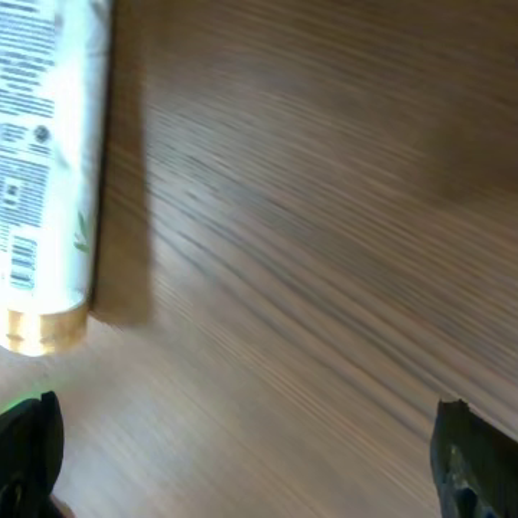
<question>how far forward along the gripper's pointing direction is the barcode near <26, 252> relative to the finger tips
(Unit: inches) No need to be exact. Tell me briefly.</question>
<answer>Roughly 5 inches ahead of the tips.</answer>
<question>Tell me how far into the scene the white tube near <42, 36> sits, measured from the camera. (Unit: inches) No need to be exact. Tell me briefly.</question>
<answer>That's 8 inches.</answer>
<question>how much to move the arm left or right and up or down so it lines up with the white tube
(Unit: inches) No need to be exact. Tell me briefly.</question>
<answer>Just 3 inches left and 3 inches up.</answer>
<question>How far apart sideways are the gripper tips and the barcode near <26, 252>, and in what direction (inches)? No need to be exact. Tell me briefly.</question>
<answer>Just about 4 inches left.</answer>
